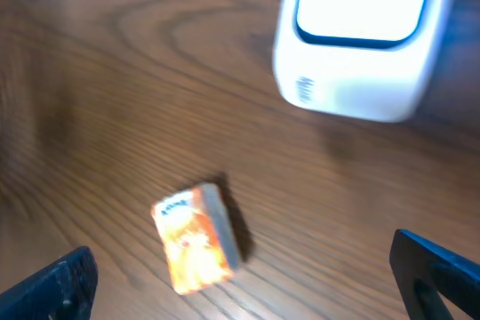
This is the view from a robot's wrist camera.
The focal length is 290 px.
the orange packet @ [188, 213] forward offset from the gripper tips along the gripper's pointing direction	11.5 centimetres
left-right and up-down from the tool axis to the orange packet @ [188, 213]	3.6 centimetres left, then 6.1 centimetres down
